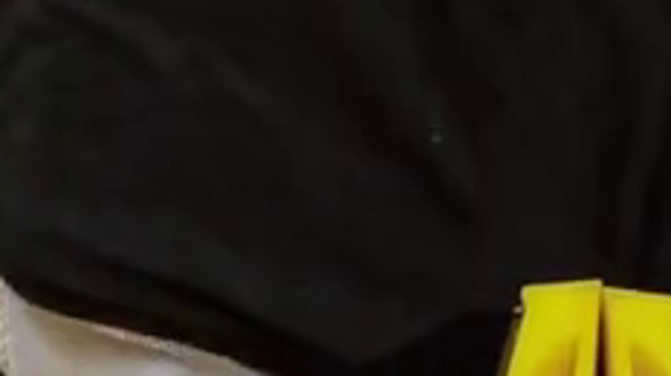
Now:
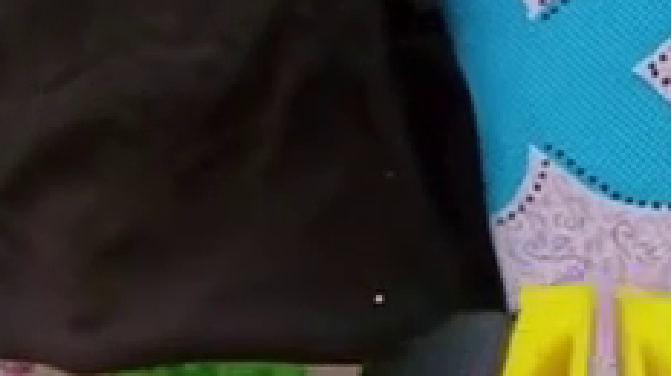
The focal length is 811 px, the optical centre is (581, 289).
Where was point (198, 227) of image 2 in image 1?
out of view
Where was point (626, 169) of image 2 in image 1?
out of view
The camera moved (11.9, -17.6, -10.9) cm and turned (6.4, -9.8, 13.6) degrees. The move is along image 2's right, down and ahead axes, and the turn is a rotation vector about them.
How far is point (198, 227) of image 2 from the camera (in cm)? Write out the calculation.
Match in image 1: out of view, so can't triangulate
Depth by eye ≈ 36.5 cm
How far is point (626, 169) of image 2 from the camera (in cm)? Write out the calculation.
Match in image 1: out of view, so can't triangulate
Depth by eye ≈ 27.7 cm
